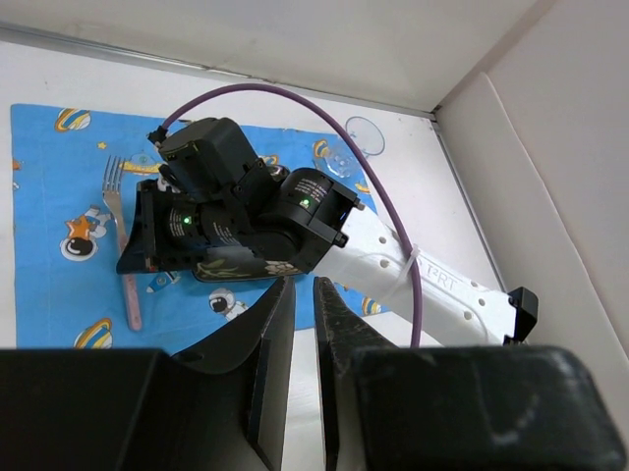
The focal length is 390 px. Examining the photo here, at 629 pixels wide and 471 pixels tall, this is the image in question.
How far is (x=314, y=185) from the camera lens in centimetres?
33.2

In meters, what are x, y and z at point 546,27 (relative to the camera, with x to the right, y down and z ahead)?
(0.474, -0.440, 0.785)

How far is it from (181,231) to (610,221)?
756 millimetres

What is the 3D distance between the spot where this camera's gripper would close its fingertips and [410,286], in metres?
0.202

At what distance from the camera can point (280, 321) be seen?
0.109 meters

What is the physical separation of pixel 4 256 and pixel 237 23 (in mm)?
485

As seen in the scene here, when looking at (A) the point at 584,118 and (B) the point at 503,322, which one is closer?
(B) the point at 503,322

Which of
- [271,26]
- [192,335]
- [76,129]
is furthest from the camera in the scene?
[271,26]

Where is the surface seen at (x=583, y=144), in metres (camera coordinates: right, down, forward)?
(0.518, -0.188, 0.741)

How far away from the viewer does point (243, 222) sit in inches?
13.00

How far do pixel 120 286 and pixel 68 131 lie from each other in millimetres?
229

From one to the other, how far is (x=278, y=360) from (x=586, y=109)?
0.872 metres

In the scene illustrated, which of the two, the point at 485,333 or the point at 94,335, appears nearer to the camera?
the point at 485,333

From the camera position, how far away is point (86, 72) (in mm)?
567

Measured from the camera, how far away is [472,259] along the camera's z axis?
82.9cm

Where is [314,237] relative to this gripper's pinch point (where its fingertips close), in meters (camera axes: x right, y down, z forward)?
(0.003, -0.019, 0.164)

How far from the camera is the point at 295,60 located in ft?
2.433

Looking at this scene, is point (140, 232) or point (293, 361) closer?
point (140, 232)

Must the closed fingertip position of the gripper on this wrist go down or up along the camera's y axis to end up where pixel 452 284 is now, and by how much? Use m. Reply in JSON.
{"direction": "down", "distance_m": 0.022}

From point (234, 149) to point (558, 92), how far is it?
2.474 feet

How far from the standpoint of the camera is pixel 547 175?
800 mm

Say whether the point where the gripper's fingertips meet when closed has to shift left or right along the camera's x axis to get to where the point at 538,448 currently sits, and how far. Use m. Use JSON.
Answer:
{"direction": "right", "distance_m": 0.023}

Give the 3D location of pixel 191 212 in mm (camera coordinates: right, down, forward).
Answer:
(-125, -28, 380)

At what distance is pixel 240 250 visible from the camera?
1.820 feet

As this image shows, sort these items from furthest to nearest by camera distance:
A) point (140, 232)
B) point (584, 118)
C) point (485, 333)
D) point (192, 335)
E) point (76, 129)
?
point (584, 118), point (76, 129), point (192, 335), point (140, 232), point (485, 333)

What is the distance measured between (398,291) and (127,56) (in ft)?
1.902

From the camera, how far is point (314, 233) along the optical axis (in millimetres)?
309
